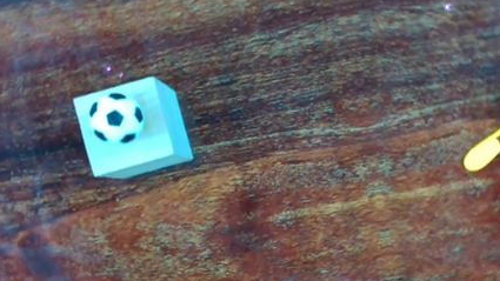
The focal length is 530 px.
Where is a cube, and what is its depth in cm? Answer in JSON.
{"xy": [157, 151], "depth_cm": 38.5}
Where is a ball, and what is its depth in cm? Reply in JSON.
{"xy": [115, 112], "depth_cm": 35.4}
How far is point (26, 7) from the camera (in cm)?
44.7
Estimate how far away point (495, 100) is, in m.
0.441
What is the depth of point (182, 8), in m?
0.445
